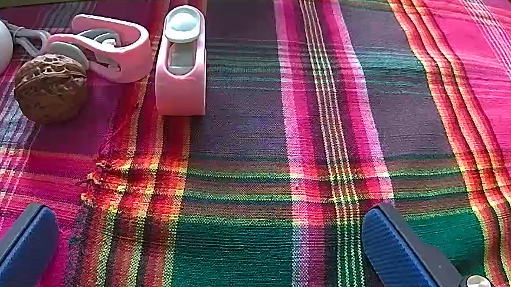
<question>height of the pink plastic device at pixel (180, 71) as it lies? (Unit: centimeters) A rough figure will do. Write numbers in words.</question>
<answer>Two centimetres.</answer>
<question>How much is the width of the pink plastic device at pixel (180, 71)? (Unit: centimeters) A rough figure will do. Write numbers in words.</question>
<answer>Two centimetres.</answer>
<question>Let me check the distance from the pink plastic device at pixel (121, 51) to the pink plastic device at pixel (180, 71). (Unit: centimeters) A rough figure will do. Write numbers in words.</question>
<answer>Three centimetres.</answer>
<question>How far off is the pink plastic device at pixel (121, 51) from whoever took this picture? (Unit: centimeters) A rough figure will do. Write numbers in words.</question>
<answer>Fourteen centimetres.</answer>
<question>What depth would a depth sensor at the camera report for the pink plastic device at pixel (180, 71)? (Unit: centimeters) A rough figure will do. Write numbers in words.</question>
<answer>Thirteen centimetres.</answer>
